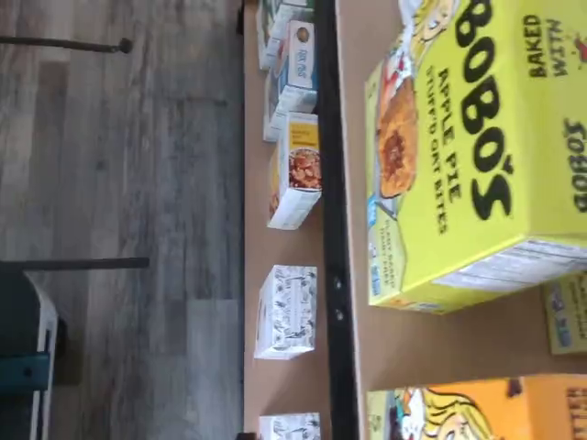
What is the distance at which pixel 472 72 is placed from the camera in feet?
0.78

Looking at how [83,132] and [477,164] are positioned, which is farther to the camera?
[83,132]

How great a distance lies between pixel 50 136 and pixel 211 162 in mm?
308

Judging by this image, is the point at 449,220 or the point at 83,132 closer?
the point at 449,220

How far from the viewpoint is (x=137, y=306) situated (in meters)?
1.00

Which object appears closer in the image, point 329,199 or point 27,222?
point 329,199

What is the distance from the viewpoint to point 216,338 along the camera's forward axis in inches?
39.84

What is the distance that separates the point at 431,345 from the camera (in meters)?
0.33

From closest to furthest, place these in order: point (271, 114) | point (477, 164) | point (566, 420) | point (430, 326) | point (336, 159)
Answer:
1. point (566, 420)
2. point (477, 164)
3. point (430, 326)
4. point (336, 159)
5. point (271, 114)

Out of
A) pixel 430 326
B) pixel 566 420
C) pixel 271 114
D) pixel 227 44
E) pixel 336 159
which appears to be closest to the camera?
pixel 566 420

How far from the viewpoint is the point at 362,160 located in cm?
36.0

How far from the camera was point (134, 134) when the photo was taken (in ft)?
3.64

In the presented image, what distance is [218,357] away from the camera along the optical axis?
3.289ft

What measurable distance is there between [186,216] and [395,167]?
817mm

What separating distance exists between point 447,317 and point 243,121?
893 millimetres

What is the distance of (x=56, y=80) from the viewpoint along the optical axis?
1.12 m

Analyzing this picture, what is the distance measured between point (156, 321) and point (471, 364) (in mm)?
766

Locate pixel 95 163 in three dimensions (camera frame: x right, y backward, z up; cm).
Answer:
(-39.7, -107.4, 12.8)

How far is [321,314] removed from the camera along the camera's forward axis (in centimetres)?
99.4

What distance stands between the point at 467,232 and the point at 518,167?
1.49 inches

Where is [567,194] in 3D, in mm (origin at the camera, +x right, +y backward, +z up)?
(94, -197, 12)

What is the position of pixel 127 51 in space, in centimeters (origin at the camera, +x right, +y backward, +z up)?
(-36.5, -116.4, 37.3)

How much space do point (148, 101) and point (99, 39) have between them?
17.3cm
